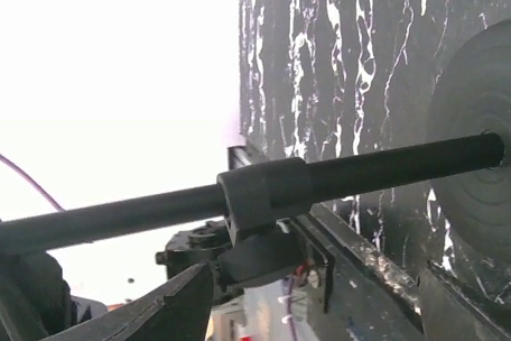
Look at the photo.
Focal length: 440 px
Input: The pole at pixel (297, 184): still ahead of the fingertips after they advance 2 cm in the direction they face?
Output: Yes
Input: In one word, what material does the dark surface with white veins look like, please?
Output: Marble
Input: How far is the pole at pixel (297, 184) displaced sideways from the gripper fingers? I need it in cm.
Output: Left: 0.7 cm
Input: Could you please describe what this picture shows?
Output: A long black rod with a clamp around it runs across the view in front of a dark, white-veined surface, with a bright white area on the left.
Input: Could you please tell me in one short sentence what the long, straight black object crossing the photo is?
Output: It is a black pole.
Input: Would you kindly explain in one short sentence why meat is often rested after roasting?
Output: Resting helps the meat keep more of its juices when it is cut.
